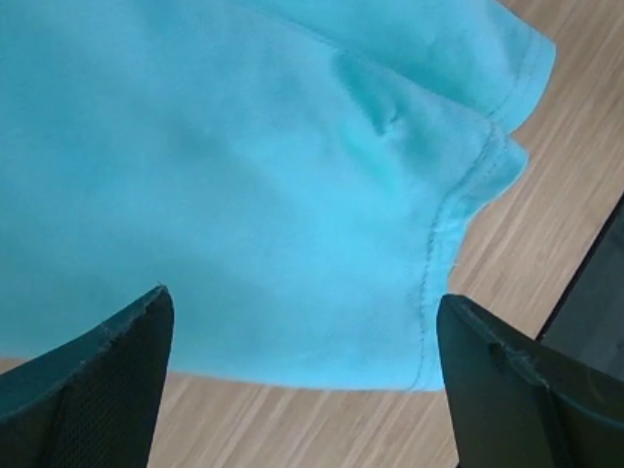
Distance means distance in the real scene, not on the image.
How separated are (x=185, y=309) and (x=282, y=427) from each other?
72mm

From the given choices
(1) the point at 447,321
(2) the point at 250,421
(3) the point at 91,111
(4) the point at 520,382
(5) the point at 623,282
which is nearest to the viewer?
(4) the point at 520,382

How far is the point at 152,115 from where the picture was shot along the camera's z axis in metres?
0.192

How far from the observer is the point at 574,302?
317mm

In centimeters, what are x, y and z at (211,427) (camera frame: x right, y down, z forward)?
(-3.9, 7.6, 23.3)

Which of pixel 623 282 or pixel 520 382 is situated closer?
pixel 520 382

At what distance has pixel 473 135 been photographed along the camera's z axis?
0.744ft

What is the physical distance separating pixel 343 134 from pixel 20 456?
0.523ft

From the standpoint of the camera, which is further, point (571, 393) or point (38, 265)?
point (38, 265)

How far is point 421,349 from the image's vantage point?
27.2 centimetres

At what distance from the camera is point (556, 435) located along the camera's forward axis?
3.10 inches

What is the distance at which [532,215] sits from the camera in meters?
0.287

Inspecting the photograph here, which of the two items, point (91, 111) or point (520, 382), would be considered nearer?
point (520, 382)

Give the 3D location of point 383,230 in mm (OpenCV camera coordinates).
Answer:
(29, -1, 240)

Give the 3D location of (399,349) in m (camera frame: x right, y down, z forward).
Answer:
(0.039, 0.052, 0.266)

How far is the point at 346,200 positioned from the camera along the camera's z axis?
8.88 inches

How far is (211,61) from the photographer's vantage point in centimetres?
19.5

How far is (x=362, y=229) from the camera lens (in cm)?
23.6

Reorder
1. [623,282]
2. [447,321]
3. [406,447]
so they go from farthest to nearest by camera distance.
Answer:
[623,282]
[406,447]
[447,321]

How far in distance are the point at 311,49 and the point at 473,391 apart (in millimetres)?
130

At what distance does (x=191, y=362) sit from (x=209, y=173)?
0.233ft

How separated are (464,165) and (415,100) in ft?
0.123

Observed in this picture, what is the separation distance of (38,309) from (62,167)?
0.046 m
